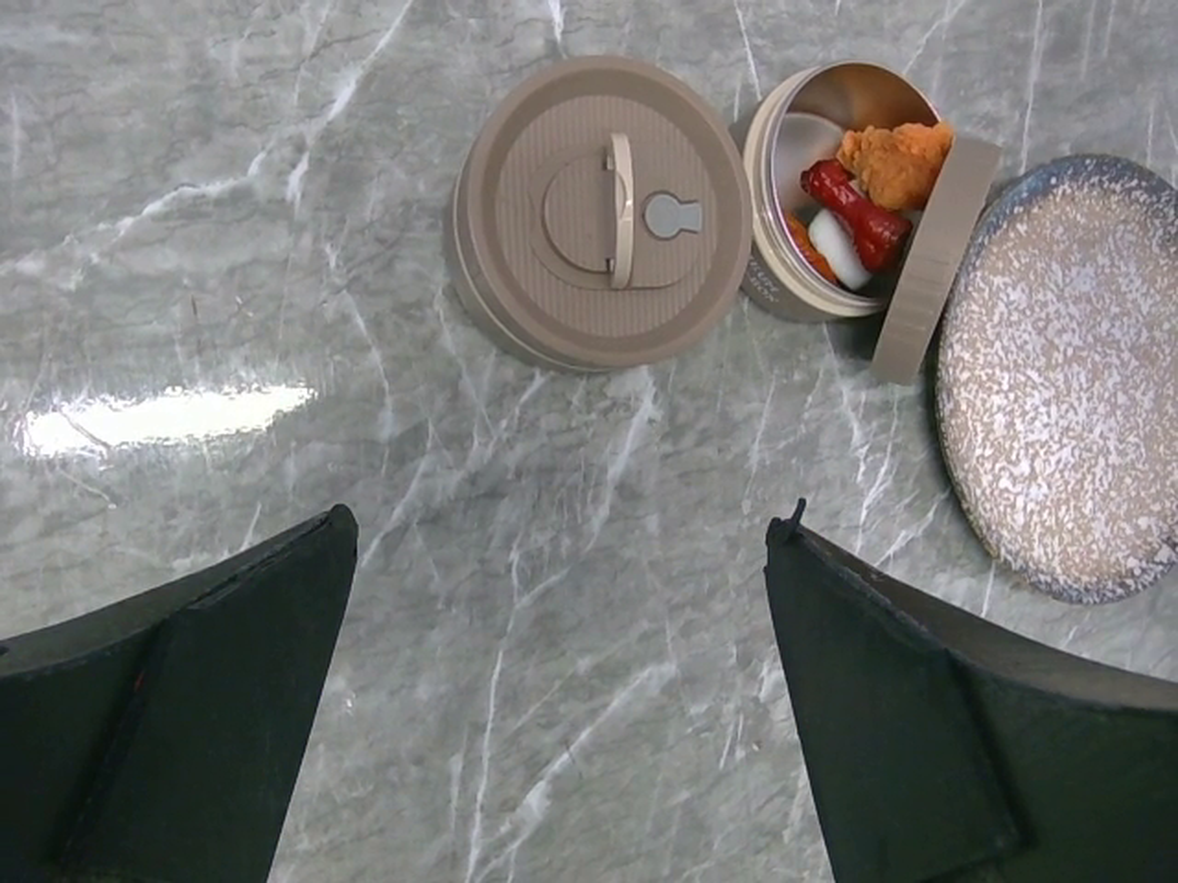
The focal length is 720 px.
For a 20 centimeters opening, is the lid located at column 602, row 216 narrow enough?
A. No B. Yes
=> B
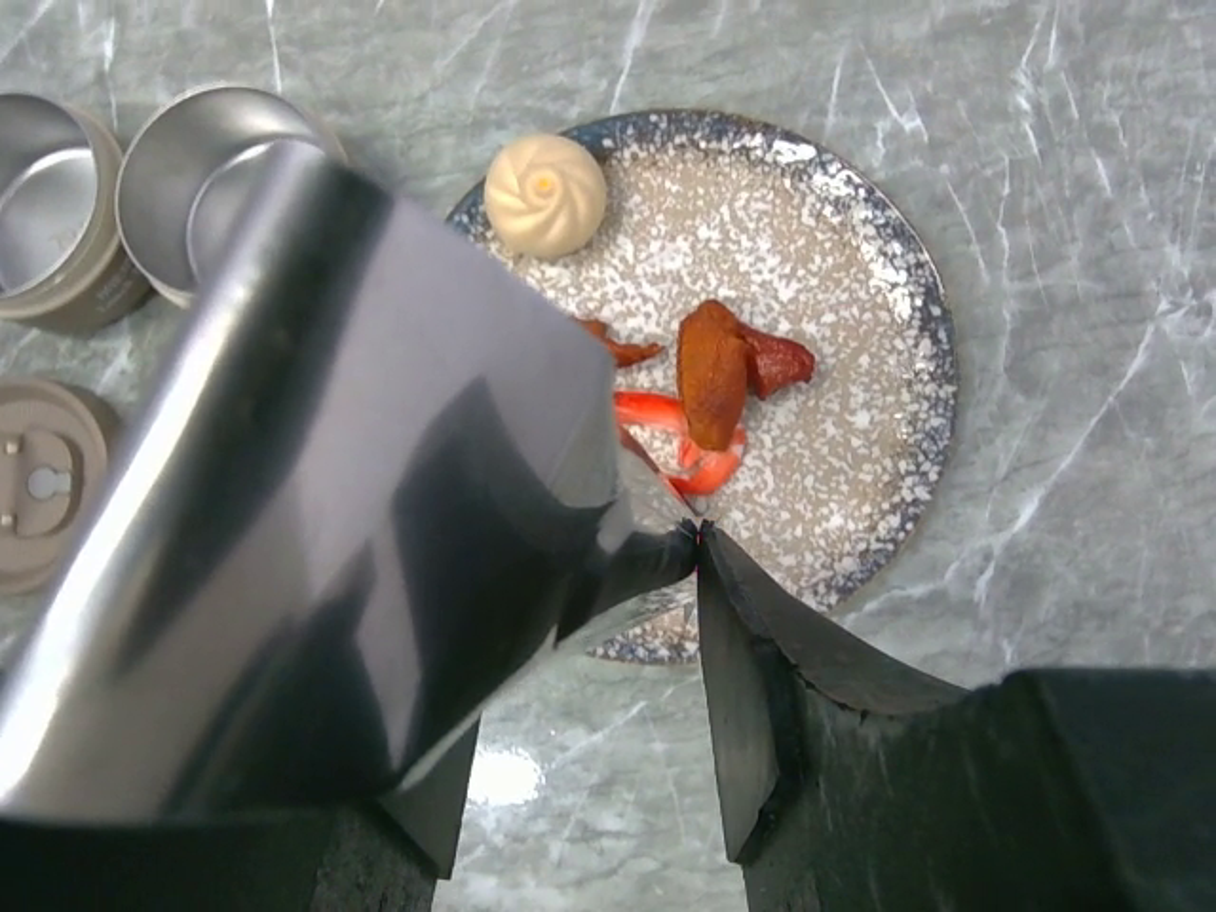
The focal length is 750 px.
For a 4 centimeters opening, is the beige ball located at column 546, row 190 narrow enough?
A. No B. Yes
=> A
